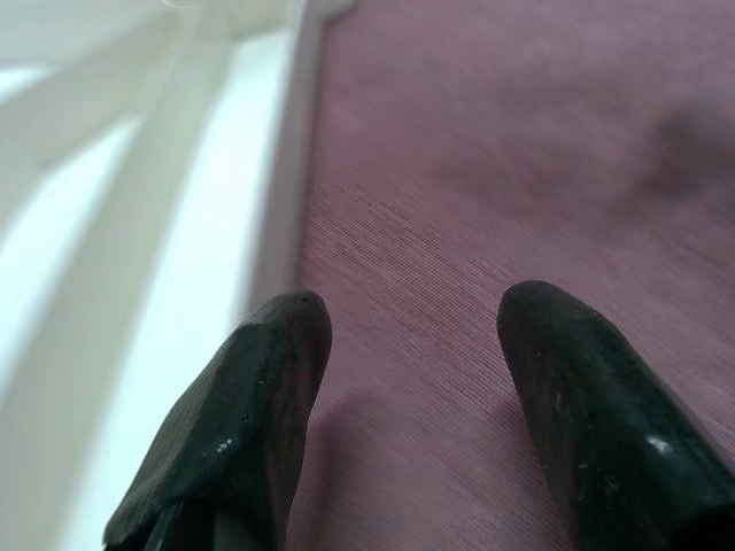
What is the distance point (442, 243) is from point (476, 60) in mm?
119

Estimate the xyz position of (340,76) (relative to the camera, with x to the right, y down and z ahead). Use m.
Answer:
(-0.018, -0.102, 0.244)

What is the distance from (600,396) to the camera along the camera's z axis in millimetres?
62

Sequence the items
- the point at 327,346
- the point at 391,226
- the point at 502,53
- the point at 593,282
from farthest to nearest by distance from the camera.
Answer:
the point at 502,53 > the point at 391,226 > the point at 593,282 > the point at 327,346

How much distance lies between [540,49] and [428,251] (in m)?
0.130

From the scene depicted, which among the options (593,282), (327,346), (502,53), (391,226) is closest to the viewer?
(327,346)

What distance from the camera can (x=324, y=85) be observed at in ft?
0.793

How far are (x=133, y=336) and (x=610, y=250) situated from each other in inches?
6.21

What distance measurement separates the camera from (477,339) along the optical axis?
0.433 feet

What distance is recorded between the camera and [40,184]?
20.9 cm

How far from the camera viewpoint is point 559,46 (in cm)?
21.8

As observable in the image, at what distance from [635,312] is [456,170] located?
0.085 m

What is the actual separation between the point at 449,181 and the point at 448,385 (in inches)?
3.34

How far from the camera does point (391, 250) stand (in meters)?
0.162

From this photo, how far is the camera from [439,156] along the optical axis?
19.0 cm

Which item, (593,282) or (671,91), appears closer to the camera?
(593,282)

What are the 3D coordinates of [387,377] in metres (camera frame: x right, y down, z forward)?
(0.003, 0.029, 0.130)

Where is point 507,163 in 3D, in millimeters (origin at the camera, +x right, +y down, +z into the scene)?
(50, -41, 178)

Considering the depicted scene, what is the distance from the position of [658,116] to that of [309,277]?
0.460 ft

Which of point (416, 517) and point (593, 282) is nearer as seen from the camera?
point (416, 517)

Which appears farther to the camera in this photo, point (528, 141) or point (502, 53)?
point (502, 53)

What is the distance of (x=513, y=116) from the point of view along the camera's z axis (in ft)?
0.637

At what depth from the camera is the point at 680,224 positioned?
0.467 ft
